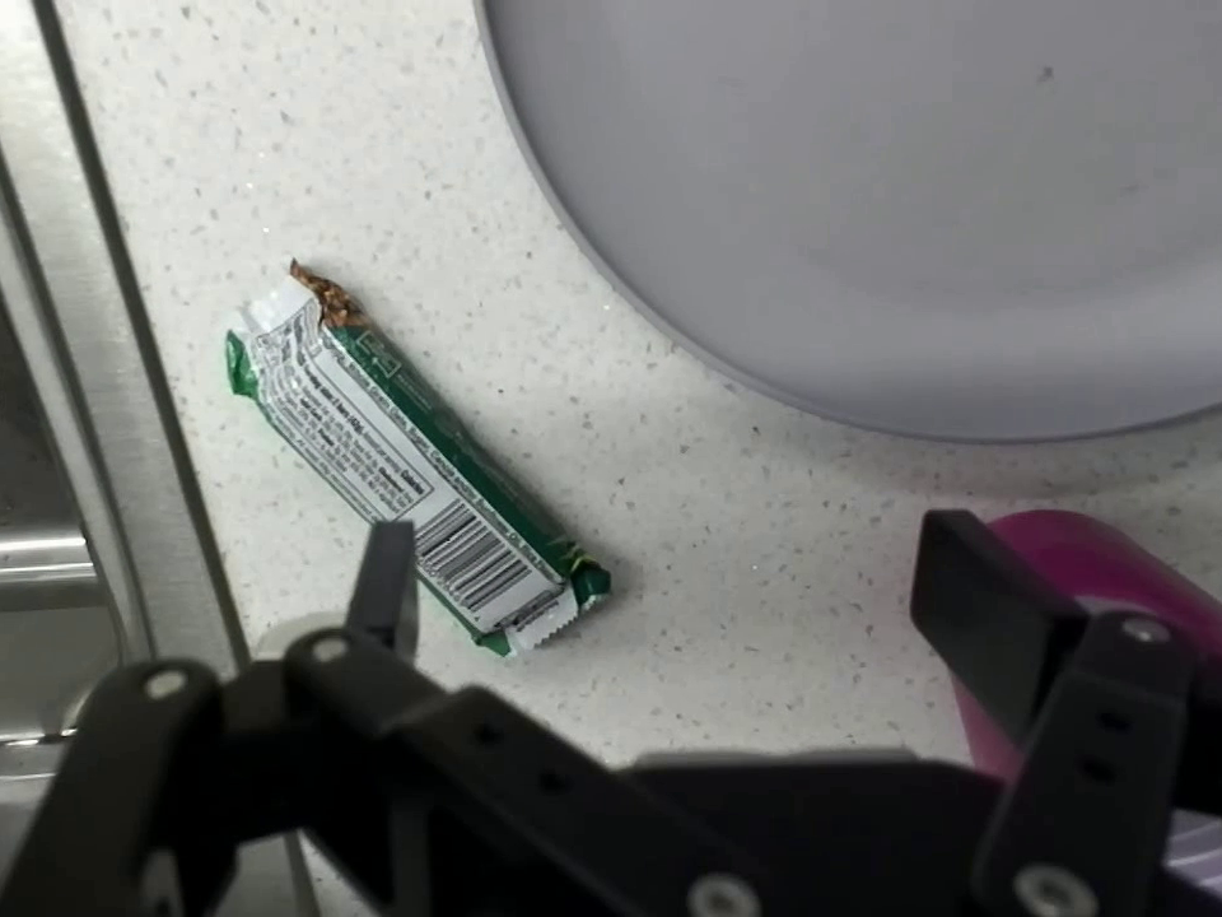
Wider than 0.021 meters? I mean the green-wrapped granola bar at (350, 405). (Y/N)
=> Y
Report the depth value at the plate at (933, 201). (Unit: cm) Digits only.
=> 23.5
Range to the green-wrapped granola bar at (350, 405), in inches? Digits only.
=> 10.2
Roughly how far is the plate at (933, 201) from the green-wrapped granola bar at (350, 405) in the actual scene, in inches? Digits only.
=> 6.4
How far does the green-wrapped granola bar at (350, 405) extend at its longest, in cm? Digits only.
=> 13.5
